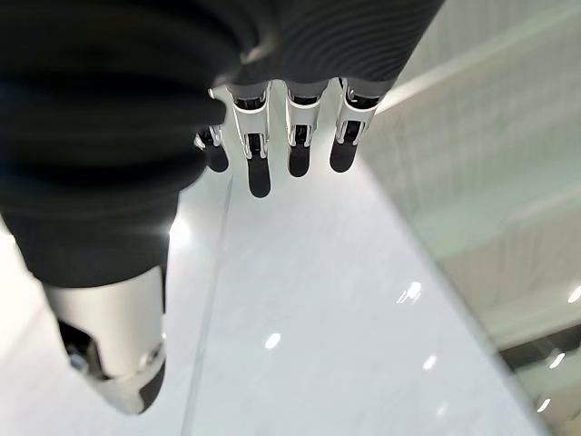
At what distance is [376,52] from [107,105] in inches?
2.72

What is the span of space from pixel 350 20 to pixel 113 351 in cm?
9.3

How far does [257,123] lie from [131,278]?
12.7 cm

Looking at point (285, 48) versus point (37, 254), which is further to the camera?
point (285, 48)

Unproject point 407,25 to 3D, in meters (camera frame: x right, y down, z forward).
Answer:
(0.033, -0.052, 0.072)

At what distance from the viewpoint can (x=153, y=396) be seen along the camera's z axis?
3.22 inches

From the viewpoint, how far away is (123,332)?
6.3cm

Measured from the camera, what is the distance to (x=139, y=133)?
0.159 ft

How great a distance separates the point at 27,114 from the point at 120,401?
0.070 m

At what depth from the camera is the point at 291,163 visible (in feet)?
0.618

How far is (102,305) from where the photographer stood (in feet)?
0.187

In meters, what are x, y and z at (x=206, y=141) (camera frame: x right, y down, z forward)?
(-0.035, -0.046, 0.145)

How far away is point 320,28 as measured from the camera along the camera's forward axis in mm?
68

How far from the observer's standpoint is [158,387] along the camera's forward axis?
81mm

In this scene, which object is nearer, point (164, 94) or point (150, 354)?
point (164, 94)

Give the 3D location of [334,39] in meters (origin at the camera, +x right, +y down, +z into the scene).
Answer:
(0.015, -0.048, 0.072)

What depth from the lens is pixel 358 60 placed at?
8.0 cm

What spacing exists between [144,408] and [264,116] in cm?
14.2

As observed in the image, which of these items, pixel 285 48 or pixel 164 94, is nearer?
pixel 164 94

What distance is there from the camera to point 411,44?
0.079 metres

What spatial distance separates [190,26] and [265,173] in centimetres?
14.2
